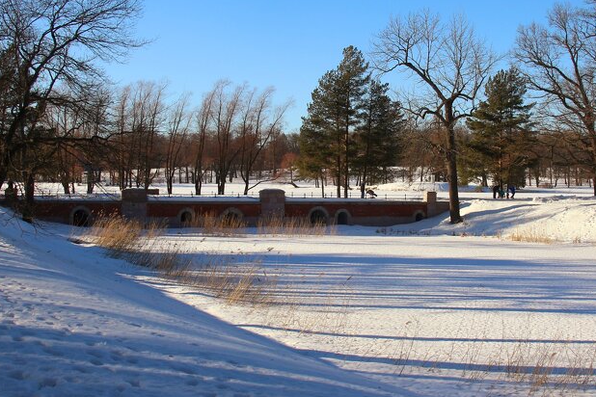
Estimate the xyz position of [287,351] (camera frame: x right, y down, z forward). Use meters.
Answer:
(-0.12, 1.99, 9.06)

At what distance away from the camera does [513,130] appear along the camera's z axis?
5424 centimetres

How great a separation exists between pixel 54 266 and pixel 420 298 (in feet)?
24.4

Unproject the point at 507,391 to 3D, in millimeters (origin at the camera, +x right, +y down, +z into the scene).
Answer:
(2322, 2134, 7546)

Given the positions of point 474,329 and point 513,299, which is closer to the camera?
point 474,329

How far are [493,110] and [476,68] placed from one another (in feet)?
48.5

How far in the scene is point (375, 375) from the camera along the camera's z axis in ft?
26.5

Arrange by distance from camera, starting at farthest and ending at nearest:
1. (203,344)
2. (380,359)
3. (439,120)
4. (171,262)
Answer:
(439,120) → (171,262) → (380,359) → (203,344)

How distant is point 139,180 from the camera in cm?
5989

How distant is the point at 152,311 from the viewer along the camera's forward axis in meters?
9.45

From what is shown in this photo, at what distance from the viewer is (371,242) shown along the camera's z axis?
33.7m

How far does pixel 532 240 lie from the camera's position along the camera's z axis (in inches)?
1427

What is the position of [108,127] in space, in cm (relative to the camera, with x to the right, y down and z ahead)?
(-573, -216, 2134)

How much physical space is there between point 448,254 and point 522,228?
45.6 ft

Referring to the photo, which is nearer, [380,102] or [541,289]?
[541,289]

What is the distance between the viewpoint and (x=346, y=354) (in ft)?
30.7

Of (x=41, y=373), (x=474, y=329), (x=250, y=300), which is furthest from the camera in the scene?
(x=250, y=300)

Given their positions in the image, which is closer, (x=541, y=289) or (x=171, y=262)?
(x=541, y=289)

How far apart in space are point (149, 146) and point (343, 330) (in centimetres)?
5158

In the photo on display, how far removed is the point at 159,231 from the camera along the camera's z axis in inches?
1334

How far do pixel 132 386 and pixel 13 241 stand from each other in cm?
1460

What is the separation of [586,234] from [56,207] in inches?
1244

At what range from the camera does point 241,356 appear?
6.66 meters
